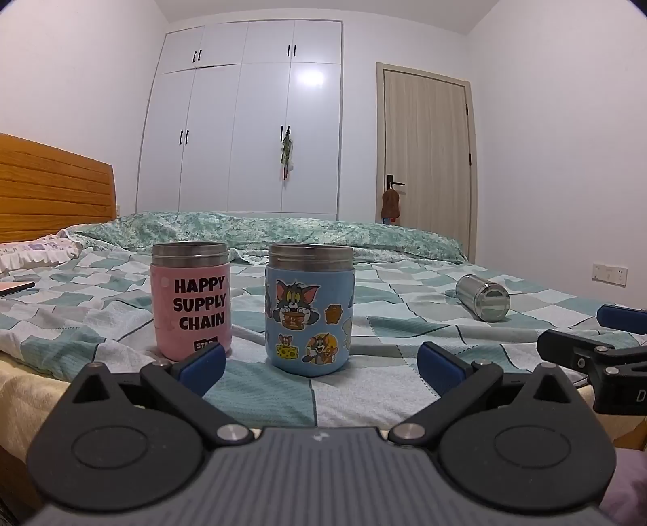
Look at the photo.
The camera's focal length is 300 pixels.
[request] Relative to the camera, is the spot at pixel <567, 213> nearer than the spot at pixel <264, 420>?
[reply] no
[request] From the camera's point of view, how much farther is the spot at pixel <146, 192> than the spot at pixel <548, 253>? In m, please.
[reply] 0.67 m
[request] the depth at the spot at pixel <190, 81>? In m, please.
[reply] 2.12 m
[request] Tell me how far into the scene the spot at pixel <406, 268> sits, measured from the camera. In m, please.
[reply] 1.04 m
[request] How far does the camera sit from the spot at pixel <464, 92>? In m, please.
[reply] 2.27 m
